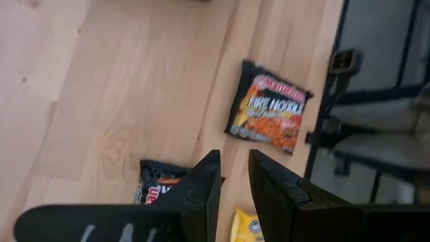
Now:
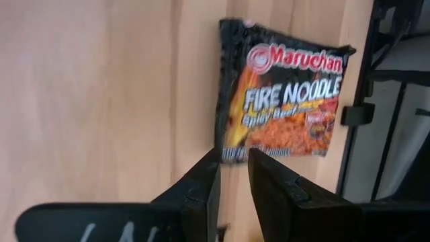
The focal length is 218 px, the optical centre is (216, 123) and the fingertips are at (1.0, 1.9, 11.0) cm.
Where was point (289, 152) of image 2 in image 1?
[269, 140]
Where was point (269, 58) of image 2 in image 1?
[265, 82]
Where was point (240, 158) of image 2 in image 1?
[240, 135]
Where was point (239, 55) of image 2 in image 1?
[250, 79]
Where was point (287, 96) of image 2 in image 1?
[272, 105]
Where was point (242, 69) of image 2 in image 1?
[250, 85]
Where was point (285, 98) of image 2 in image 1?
[271, 106]
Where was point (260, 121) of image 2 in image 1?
[255, 115]
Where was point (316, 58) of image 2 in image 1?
[290, 89]
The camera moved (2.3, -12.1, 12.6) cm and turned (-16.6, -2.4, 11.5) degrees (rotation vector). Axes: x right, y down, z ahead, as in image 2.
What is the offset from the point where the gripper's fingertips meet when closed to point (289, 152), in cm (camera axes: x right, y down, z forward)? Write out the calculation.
Match in image 1: (269, 140)
Lens distortion: small
With the camera's turn undone = (269, 140) rotated by (16.6, 2.4, -11.5) degrees = (276, 64)
Shift in y = 64 - 152 = -88 px
Pixels from centre = 64 - 123 = -59 px
Depth = (focal length × move down - pixels from centre × move ahead) / shift = (218 × (-12.1) - (-59) × 12.6) / (-88) = (-2637.8 - (-743.4)) / (-88) = -1894.4 / (-88) = 21.5 cm
Right of the camera = (x - centre x) × depth / focal length = (289 - 216) × 21.5 / 218 = 7.2 cm
Down from the camera = (y - centre y) × depth / focal length = (152 - 123) × 21.5 / 218 = 2.9 cm
From the fingertips = (right, down, depth) - fingertips = (7.2, 2.9, 21.5) - (1.0, 1.9, 11.0) = (6.2, 1.0, 10.5) cm
If I closed now, would that point be between the fingertips? no
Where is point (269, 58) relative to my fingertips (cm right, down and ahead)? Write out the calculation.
Match in image 1: (265, 82)
Lens distortion: small
With the camera's turn undone = (265, 82) rotated by (16.6, 2.4, -11.5) degrees = (264, -1)
Shift in y = -1 - 58 = -59 px
Pixels from centre = -1 - 123 = -124 px
Depth = (focal length × move down - pixels from centre × move ahead) / shift = (218 × (-12.1) - (-124) × 12.6) / (-59) = (-2637.8 - (-1562.4)) / (-59) = -1075.4 / (-59) = 18.2 cm
Right of the camera = (x - centre x) × depth / focal length = (269 - 216) × 18.2 / 218 = 4.4 cm
Down from the camera = (y - centre y) × depth / focal length = (58 - 123) × 18.2 / 218 = -5.4 cm
From the fingertips = (right, down, depth) - fingertips = (4.4, -5.4, 18.2) - (1.0, 1.9, 11.0) = (3.4, -7.3, 7.2) cm
If I closed now, would that point be between the fingertips? no
